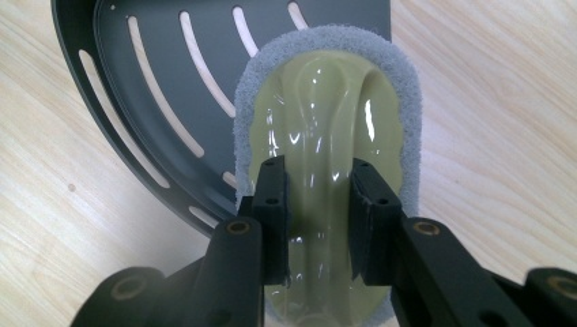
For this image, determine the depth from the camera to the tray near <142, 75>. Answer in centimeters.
The depth is 22.5 cm.
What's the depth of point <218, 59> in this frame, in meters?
It's roughly 0.222 m from the lens.
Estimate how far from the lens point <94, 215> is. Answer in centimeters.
The depth is 24.0 cm.
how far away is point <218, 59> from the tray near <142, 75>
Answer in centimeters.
roughly 6.0 cm
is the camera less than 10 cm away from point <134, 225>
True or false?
false
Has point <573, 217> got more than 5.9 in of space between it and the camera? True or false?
true
